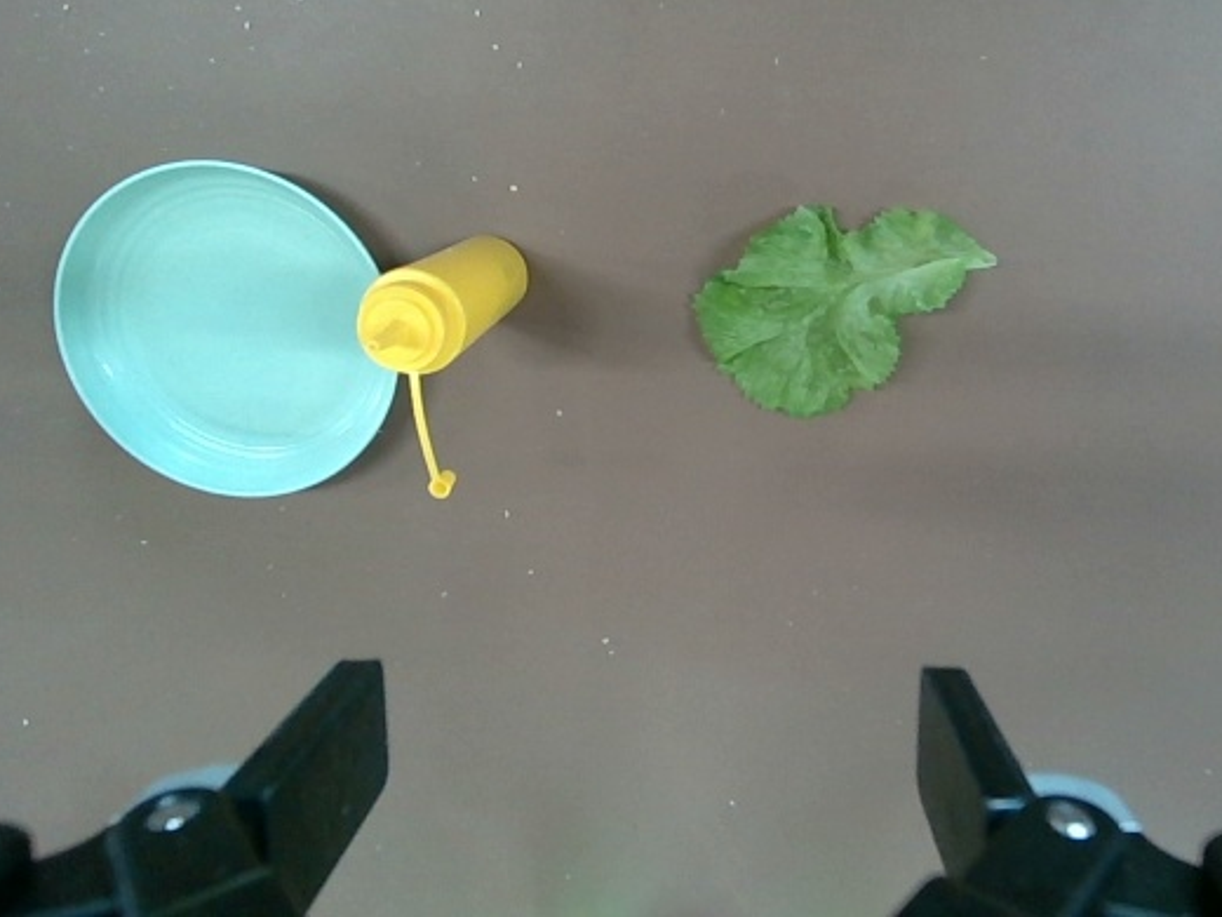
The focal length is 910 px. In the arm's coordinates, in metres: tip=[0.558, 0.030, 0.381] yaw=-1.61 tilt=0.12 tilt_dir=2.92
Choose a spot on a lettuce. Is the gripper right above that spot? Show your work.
Lettuce: at (833, 309)
Where the gripper would land: (708, 312)
Offset right in the image: about 0.071 m
Offset up in the image: about 0.002 m
Image right, in the arm's axes = (cos(yaw), sin(yaw)) = (cos(-1.61), sin(-1.61)) = (-0.039, -0.999)
Image up, in the arm's axes = (-sin(yaw), cos(yaw)) = (0.999, -0.039)
Move = offset right * image right + offset up * image up = 0.071 * (-0.039, -0.999) + 0.002 * (0.999, -0.039) = (-0.001, -0.071) m
Goal = tip + move = (0.558, 0.030) + (-0.001, -0.071) = (0.557, -0.041) m
Distance to move = sqrt((-0.001)^2 + (-0.071)^2) = 0.071 m
Lined up (within 0.02 m)? 0.071 >= 0.02, so no
